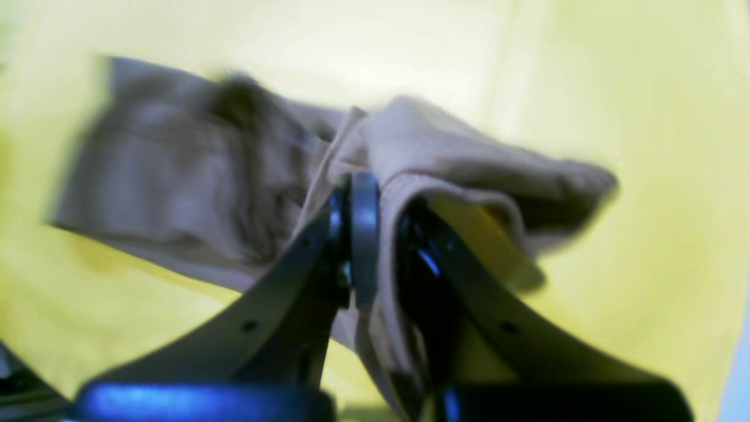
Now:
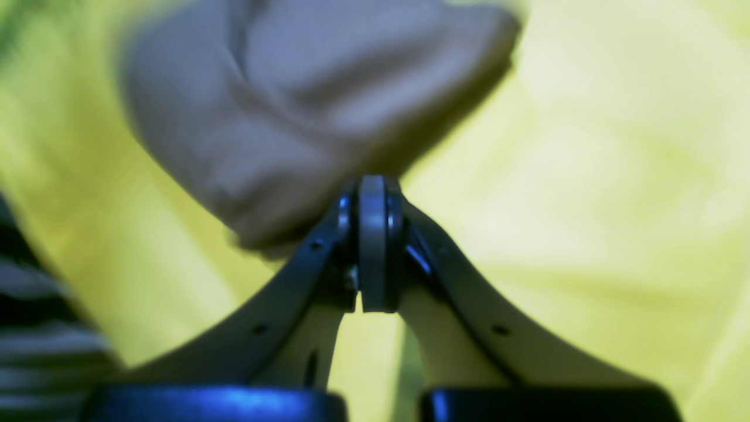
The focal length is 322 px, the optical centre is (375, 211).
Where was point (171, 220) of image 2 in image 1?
[51, 264]
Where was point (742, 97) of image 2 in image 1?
[454, 46]
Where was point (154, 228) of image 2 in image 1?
[37, 276]
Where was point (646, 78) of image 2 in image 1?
[391, 49]
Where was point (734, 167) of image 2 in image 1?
[459, 96]
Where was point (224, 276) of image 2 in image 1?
[113, 293]
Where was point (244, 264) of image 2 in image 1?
[128, 278]
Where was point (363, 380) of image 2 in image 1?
hidden
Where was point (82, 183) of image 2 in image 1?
out of view
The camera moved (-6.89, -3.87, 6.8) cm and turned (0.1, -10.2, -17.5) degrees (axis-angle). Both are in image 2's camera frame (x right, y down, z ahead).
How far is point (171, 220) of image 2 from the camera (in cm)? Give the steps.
Same point in image 1: (51, 264)
Lens distortion: small
With the camera's turn undone = (51, 264) rotated by (-0.1, 10.2, 17.5) degrees = (148, 179)
Shift in y = 179 - 220 = -41 px
Pixels from centre = 179 - 211 = -32 px
Depth = (focal length · move down - pixels from centre · move ahead) / shift = (322 · (-3.87) - (-32) · 6.8) / (-41) = (-1246.14 - (-217.6)) / (-41) = -1028.54 / (-41) = 25.1 cm
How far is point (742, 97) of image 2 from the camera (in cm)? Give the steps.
Same point in image 1: (454, 46)
Lens distortion: too large to triangulate
Depth by eye ≈ 19.3 cm
